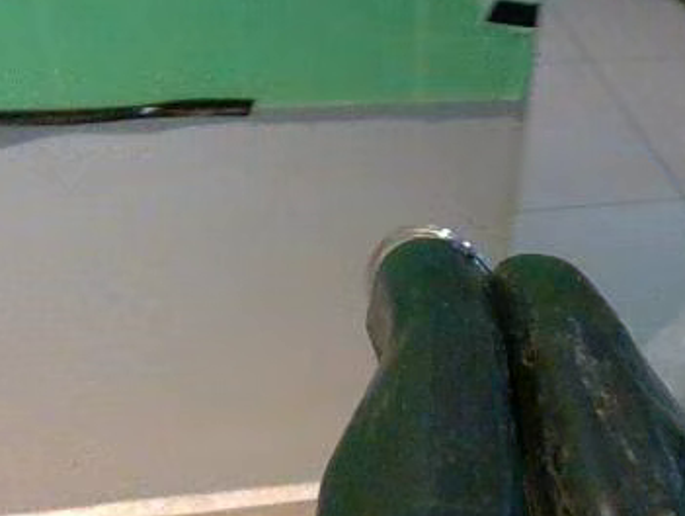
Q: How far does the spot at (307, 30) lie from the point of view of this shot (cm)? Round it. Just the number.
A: 48
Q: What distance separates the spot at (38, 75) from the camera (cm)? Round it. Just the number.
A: 49
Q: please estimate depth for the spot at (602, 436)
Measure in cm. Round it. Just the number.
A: 6
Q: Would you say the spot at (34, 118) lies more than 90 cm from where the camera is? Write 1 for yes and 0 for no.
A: 0
